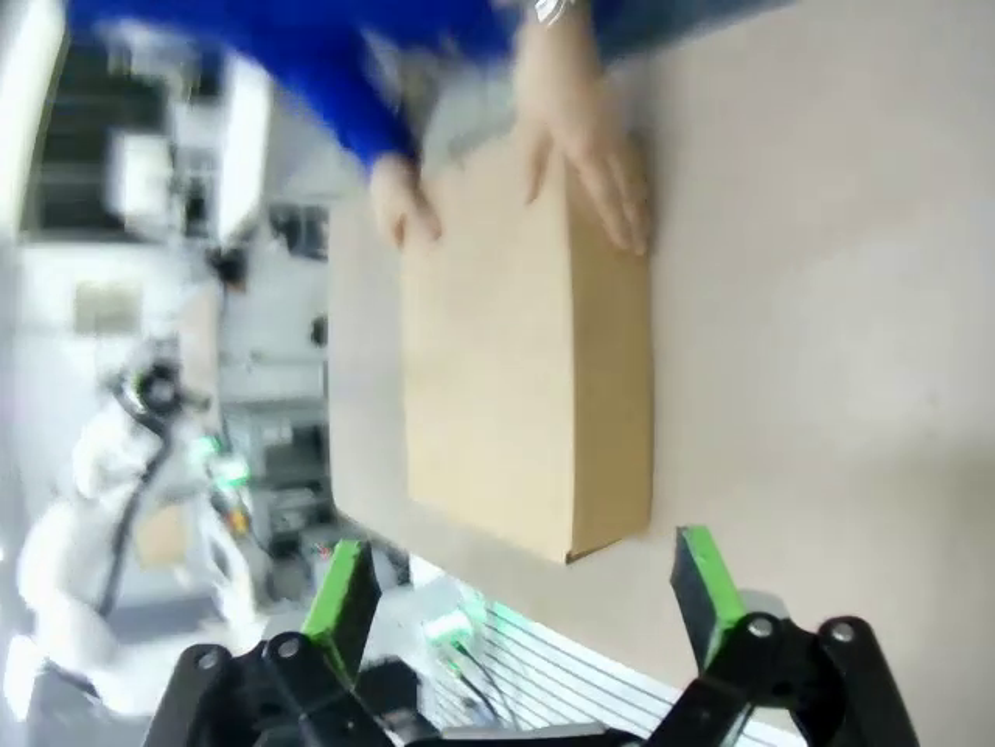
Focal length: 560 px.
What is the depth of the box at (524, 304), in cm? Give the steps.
Physical span ~ 32.2 cm
Opposite edges: (520, 158), (533, 552)
Span in the image = sqrt((533 - 520)**2 + (552 - 158)**2) = 394 px
Distance from the camera = focal length * physical span / span in the image = 560 * 32.2 / 394 = 45.8 cm
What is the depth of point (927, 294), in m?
0.29
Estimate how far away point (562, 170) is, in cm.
42.0
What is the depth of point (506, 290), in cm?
47.0
